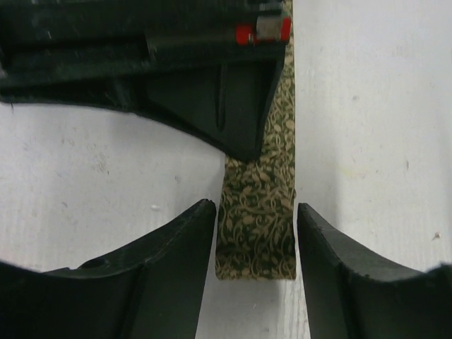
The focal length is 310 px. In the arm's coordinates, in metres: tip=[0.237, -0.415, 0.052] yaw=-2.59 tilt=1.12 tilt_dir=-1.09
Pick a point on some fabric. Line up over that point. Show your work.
Fabric: pixel (254, 236)
Spot straight below the gripper: (251, 210)
Offset right in the image: about 0.002 m
Offset up in the image: about -0.013 m
Image right, in the arm's axes = (cos(yaw), sin(yaw)) = (cos(-2.59), sin(-2.59)) = (-0.852, -0.524)
Image up, in the arm's axes = (-sin(yaw), cos(yaw)) = (0.524, -0.852)
Move = offset right * image right + offset up * image up = 0.002 * (-0.852, -0.524) + (-0.013) * (0.524, -0.852) = (-0.009, 0.010) m
New position = tip + move = (0.237, -0.415) + (-0.009, 0.010) = (0.228, -0.405) m
Length of the move = sqrt((-0.009)^2 + 0.010^2) = 0.013 m
Lined up already (within 0.02 m)? 0.013 < 0.02, so yes
